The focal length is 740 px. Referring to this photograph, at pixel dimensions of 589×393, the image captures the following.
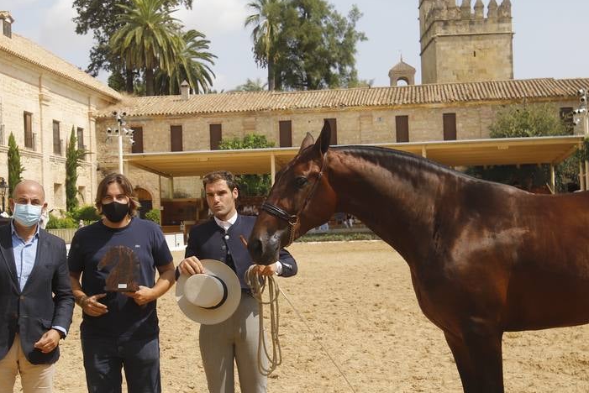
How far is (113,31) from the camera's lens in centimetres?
5345

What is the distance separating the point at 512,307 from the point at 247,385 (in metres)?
1.59

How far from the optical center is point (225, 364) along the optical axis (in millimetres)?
4374

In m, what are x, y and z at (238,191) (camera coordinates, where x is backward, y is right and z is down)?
(-4.64, -0.35, -0.03)

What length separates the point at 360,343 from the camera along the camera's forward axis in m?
8.67

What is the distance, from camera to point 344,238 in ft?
105

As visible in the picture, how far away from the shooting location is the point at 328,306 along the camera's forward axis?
1173cm

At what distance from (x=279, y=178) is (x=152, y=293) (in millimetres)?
977

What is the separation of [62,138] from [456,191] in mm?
38629

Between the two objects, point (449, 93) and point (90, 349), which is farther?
point (449, 93)

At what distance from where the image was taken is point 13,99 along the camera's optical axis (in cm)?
3540

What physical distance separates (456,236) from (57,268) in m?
2.22

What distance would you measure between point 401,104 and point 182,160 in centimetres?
1596

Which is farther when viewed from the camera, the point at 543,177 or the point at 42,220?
the point at 543,177

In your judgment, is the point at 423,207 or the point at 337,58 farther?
the point at 337,58

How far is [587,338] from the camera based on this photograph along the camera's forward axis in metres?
8.39

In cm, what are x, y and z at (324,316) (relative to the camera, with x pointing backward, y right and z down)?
(-1079, 44, 175)

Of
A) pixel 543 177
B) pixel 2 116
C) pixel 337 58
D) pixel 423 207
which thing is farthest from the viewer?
pixel 337 58

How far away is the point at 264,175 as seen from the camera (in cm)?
4167

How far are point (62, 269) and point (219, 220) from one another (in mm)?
954

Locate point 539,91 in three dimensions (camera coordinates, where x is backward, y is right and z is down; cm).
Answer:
(-4424, 1461, -622)

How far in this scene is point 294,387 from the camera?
6685 millimetres

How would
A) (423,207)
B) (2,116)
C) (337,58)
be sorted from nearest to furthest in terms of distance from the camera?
1. (423,207)
2. (2,116)
3. (337,58)
